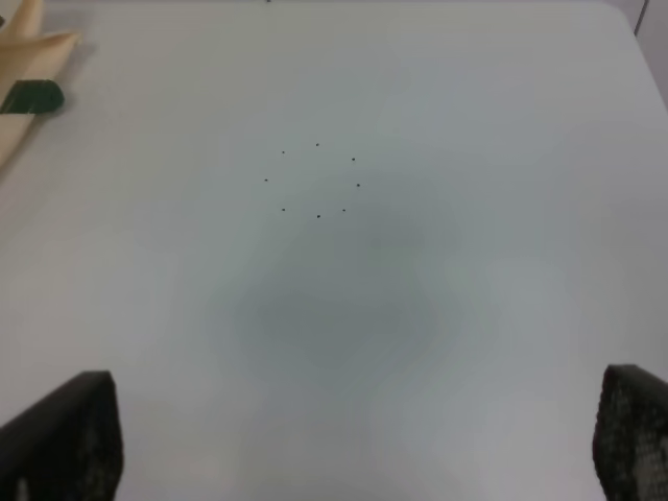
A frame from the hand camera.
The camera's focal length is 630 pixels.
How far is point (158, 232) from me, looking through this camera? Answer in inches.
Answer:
14.9
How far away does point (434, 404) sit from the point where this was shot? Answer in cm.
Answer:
30.5
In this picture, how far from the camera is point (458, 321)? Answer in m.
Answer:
0.336
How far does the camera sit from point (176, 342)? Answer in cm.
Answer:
32.8
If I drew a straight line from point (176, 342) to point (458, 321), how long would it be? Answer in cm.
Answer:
14.7
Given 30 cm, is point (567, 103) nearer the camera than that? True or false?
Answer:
False.
